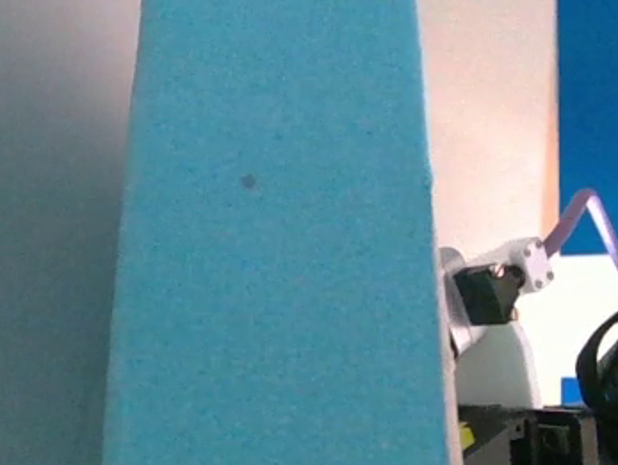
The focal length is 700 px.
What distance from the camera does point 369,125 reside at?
6.9 centimetres

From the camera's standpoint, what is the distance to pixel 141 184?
0.212 feet

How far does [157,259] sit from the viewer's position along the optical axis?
6.2 cm

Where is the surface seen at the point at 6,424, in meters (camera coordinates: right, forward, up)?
(-0.064, 0.143, -0.041)

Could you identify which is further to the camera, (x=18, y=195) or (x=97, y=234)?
(x=97, y=234)

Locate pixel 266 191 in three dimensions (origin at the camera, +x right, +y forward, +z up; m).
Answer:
(-0.004, 0.065, 0.004)

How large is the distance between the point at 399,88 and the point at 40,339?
0.116 meters

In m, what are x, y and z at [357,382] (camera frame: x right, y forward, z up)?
(0.004, 0.059, -0.013)

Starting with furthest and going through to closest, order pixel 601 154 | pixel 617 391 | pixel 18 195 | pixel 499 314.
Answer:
pixel 601 154 > pixel 617 391 > pixel 499 314 > pixel 18 195

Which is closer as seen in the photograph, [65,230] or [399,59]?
[399,59]

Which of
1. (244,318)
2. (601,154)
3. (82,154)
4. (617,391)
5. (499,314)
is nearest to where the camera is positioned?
(244,318)

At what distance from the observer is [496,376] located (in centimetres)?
29.4

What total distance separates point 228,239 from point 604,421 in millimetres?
293

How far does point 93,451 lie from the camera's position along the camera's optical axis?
17.2 cm

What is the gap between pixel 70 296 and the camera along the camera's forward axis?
0.167m

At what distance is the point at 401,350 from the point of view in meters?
0.061

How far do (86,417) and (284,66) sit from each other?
128mm

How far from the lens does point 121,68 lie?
0.194 m

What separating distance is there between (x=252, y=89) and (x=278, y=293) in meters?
0.021

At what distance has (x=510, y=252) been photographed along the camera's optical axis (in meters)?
0.306

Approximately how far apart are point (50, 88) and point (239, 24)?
10.7 centimetres

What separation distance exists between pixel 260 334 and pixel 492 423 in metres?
0.208

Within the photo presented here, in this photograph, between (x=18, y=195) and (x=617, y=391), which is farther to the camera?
(x=617, y=391)
